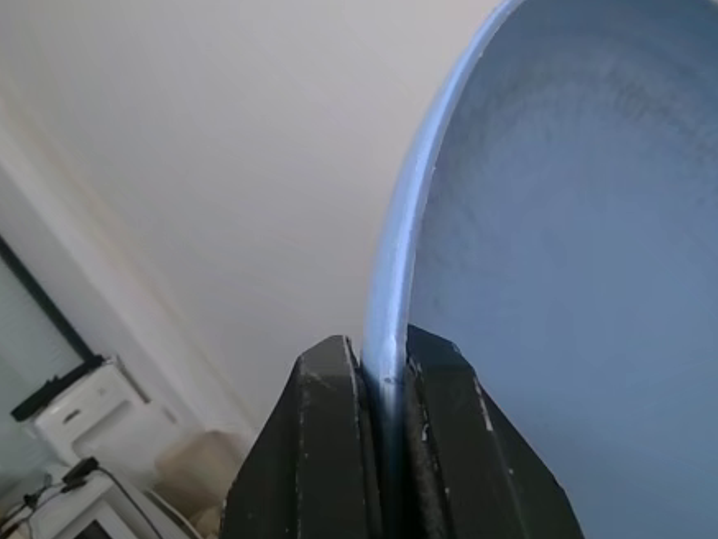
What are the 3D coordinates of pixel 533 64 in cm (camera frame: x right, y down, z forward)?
(3.4, -4.0, 13.3)

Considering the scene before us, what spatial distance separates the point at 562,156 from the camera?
5.75 inches

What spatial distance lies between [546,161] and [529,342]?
0.04m

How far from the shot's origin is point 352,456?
0.07 metres

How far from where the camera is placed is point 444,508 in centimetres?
6.3

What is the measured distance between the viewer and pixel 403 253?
84 mm

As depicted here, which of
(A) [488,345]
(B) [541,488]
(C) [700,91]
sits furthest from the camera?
(C) [700,91]

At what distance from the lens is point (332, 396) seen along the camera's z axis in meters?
0.07

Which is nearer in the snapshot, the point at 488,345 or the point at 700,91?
the point at 488,345

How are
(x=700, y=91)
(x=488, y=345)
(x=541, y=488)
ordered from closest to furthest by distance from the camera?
(x=541, y=488) → (x=488, y=345) → (x=700, y=91)

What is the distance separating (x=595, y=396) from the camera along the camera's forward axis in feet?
0.48

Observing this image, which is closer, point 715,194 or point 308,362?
point 308,362

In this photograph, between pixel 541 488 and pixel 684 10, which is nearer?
pixel 541 488

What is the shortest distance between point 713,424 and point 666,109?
84mm

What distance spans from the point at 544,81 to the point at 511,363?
0.190 feet

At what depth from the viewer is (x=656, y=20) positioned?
156 mm

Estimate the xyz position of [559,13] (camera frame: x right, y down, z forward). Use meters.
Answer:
(0.039, -0.050, 0.132)

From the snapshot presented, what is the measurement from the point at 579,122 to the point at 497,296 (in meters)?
0.05

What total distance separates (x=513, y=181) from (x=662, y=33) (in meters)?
0.06

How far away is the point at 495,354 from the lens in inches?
4.99

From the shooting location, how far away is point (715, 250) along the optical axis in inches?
7.35

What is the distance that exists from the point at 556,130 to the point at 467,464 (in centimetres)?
9.7

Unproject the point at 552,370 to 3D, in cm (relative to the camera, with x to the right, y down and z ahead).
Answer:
(4.0, 2.1, 13.8)
